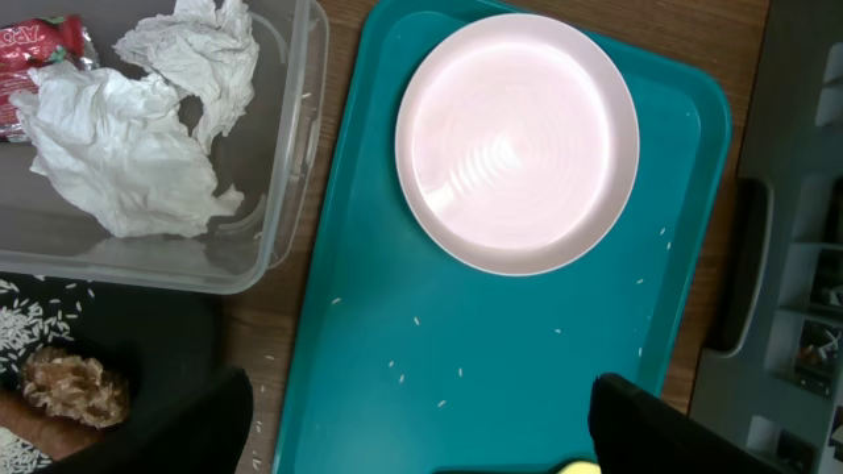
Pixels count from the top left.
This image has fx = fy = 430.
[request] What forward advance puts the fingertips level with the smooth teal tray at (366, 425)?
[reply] approximately 0.162 meters
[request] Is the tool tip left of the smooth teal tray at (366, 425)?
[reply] nope
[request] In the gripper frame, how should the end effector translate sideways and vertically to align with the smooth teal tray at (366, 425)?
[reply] left: 0.043 meters, down: 0.204 meters
